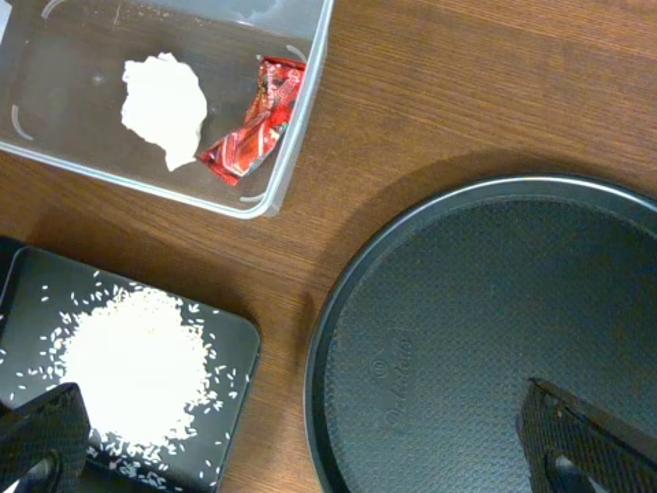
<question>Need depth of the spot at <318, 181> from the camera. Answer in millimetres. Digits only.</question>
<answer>397</answer>
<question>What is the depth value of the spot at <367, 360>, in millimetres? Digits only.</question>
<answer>380</answer>
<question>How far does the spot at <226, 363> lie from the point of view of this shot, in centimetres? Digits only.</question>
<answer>38.6</answer>
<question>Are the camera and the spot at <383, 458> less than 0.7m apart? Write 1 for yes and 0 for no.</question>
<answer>1</answer>
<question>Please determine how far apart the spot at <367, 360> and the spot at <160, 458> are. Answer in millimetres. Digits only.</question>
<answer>203</answer>
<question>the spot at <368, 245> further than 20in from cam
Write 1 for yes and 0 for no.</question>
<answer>0</answer>
